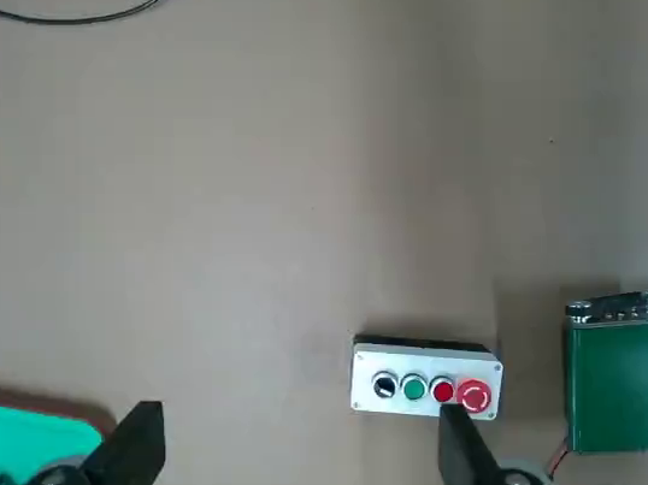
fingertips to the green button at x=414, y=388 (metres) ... 0.39
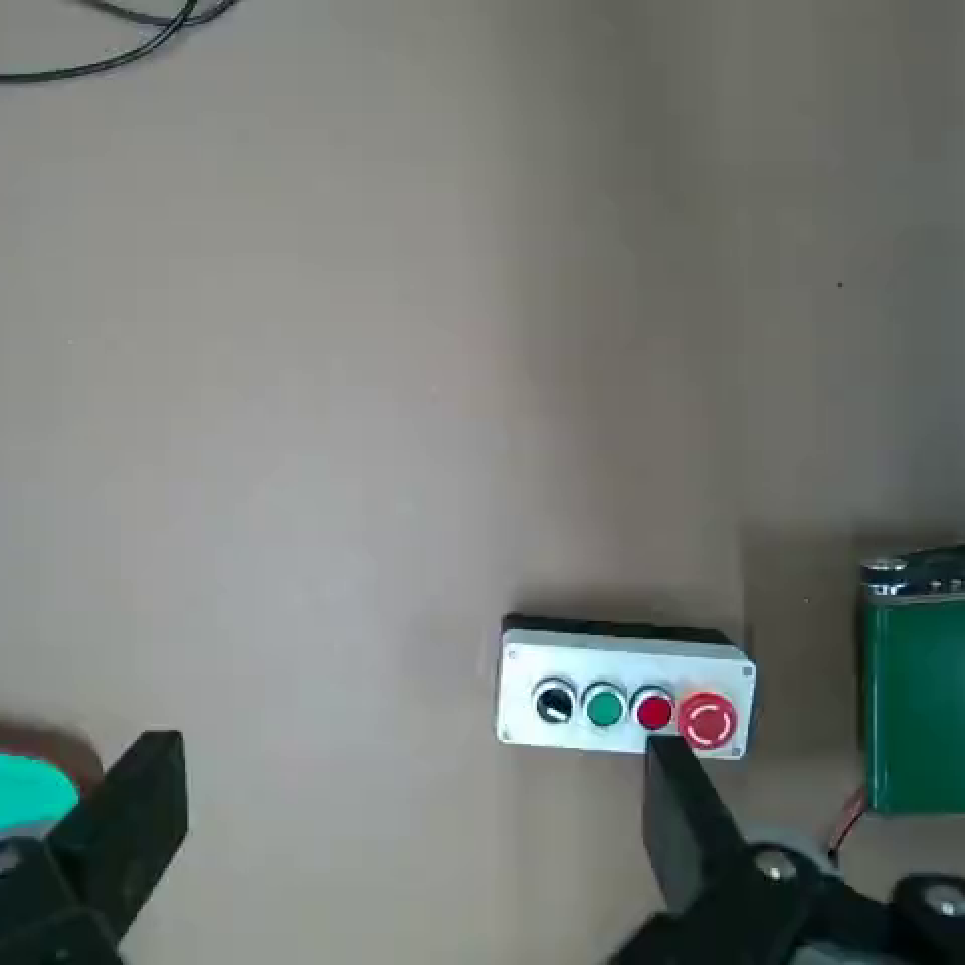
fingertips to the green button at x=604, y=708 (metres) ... 0.39
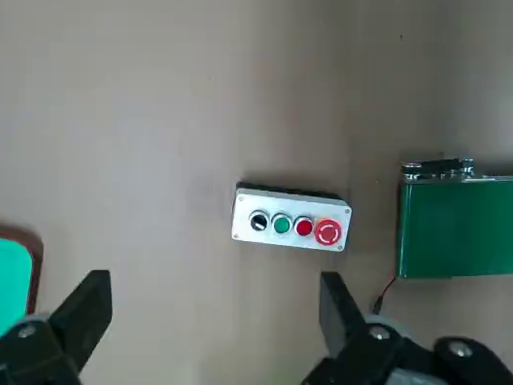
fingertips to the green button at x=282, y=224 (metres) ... 0.40
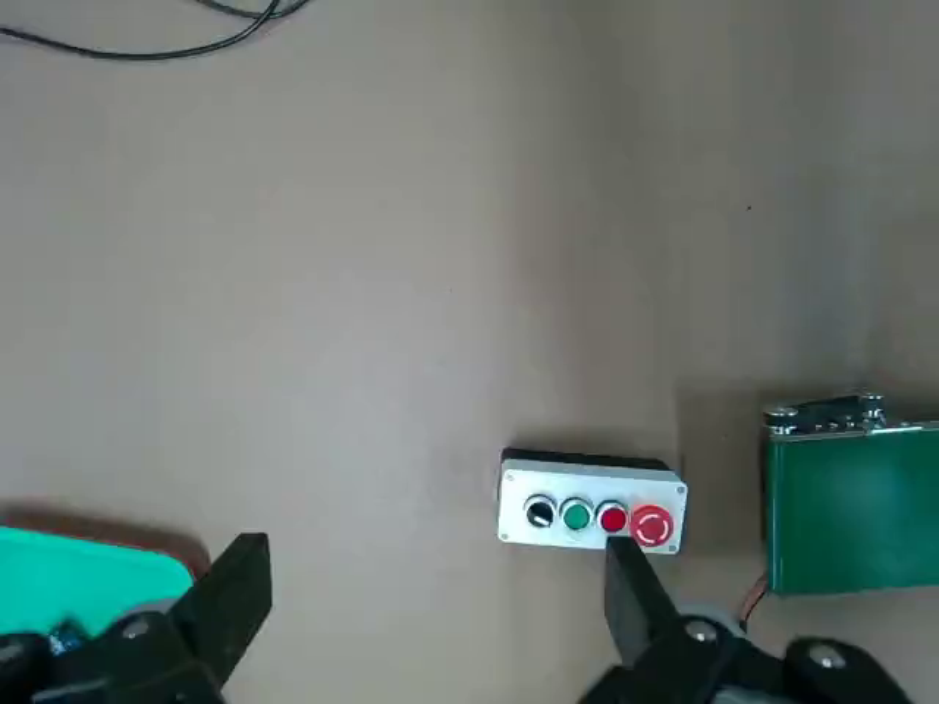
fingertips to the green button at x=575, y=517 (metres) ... 0.39
